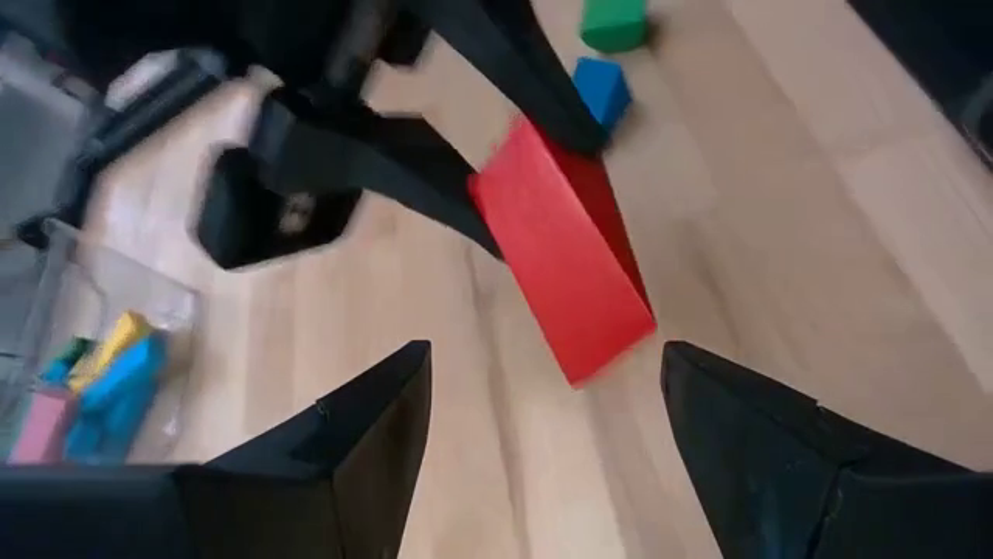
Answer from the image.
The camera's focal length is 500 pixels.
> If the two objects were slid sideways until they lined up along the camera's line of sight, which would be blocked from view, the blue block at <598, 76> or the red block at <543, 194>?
the blue block
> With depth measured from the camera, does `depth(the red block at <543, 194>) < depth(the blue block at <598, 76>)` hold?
yes
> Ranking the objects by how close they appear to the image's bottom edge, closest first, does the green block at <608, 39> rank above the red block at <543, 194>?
no
